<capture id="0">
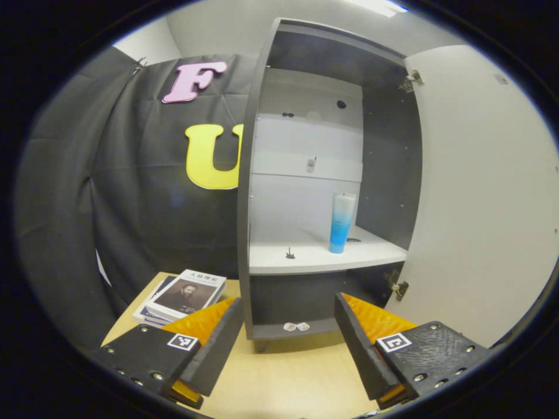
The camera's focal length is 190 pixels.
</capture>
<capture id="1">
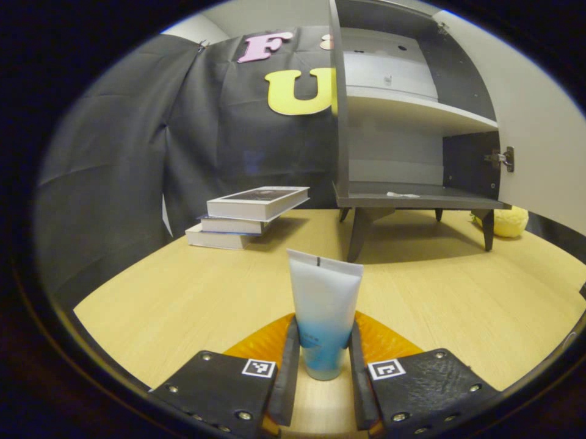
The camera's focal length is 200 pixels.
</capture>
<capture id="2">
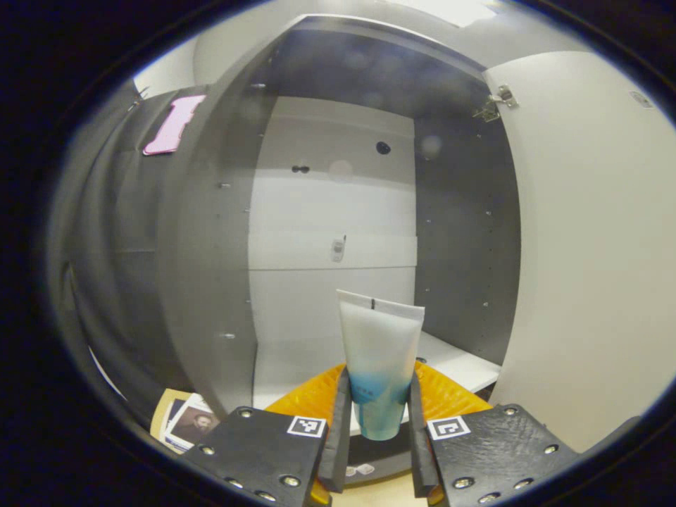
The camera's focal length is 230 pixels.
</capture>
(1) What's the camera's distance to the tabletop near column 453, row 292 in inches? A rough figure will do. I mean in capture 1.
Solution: Approx. 8 inches.
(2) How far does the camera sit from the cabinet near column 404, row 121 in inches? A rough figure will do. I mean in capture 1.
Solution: Approx. 14 inches.
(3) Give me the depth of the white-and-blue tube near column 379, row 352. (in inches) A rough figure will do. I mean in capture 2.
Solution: Approx. 4 inches.
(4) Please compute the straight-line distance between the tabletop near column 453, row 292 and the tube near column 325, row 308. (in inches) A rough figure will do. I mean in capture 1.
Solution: Approx. 10 inches.
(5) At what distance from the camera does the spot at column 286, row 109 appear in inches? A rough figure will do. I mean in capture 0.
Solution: Approx. 20 inches.
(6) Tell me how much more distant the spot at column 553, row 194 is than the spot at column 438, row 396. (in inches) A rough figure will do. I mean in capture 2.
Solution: Approx. 3 inches.
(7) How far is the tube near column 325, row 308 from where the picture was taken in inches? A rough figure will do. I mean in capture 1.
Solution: Approx. 4 inches.
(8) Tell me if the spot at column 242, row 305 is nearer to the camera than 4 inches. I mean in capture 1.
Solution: No.
